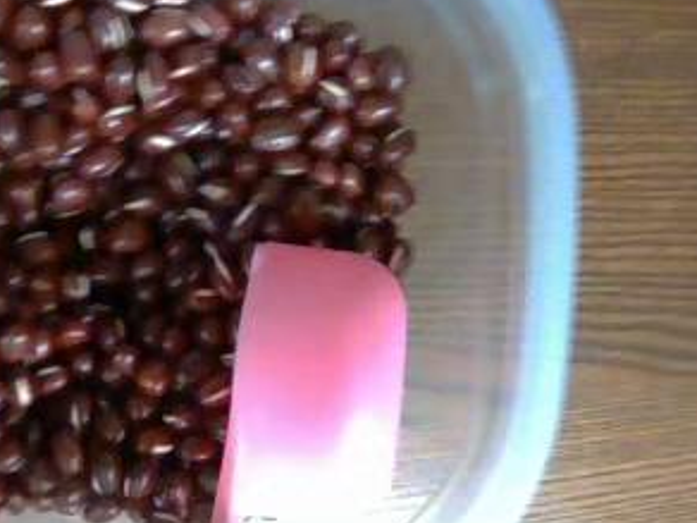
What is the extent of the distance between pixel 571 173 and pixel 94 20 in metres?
0.136

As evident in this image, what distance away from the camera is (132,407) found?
5.01 inches

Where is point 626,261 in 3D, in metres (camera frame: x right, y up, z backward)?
(0.074, 0.000, -0.224)

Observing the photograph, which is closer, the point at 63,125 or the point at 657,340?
the point at 63,125

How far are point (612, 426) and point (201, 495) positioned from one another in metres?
0.138

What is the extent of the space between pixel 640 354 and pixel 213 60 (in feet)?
0.510

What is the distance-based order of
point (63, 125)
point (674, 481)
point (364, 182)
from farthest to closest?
point (674, 481), point (364, 182), point (63, 125)

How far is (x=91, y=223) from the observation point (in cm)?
12.3

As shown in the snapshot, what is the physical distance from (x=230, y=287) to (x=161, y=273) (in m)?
0.012

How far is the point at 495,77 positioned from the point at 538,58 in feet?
0.044

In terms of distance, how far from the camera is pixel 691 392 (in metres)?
0.238

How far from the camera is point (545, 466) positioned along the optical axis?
221mm

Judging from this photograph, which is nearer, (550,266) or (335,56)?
(335,56)

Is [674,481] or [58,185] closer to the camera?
[58,185]

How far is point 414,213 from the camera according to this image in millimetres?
195

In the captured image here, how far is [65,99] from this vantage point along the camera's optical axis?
0.118 m

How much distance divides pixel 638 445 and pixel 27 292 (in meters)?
0.182

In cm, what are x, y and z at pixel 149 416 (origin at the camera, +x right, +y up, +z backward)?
(-3.4, -2.7, -12.9)

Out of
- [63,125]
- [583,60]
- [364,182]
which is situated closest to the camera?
[63,125]

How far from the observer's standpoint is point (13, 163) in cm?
11.6

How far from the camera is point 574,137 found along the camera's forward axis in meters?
0.212

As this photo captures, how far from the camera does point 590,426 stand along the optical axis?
0.225 metres

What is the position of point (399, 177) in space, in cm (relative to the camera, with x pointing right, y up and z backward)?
(0.9, 1.5, -14.5)
